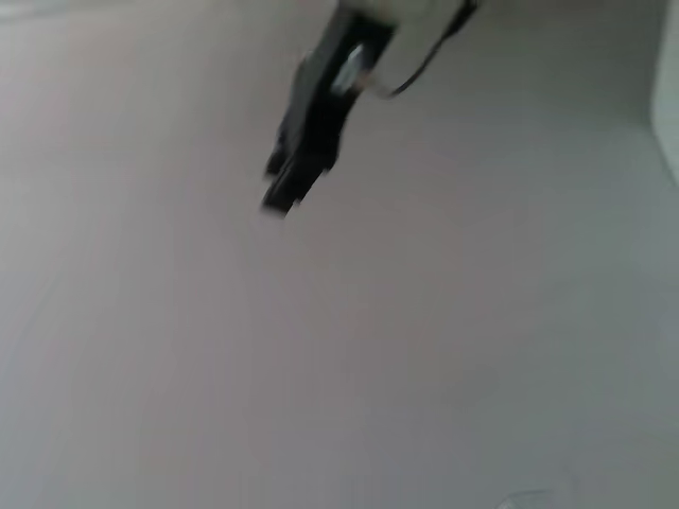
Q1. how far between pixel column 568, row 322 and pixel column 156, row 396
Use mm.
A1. Roughly 346 mm in a straight line.

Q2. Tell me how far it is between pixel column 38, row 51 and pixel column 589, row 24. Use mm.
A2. Just about 517 mm.

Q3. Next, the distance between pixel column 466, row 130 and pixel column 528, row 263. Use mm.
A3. 127 mm

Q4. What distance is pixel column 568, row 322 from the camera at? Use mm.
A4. Close to 516 mm.

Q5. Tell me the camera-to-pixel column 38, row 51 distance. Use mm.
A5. It's about 642 mm away.

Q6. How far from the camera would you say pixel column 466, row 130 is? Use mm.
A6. The depth is 562 mm.

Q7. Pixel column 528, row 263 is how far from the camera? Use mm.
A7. About 530 mm.

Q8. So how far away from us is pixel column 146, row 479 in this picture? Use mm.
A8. It's 541 mm away.

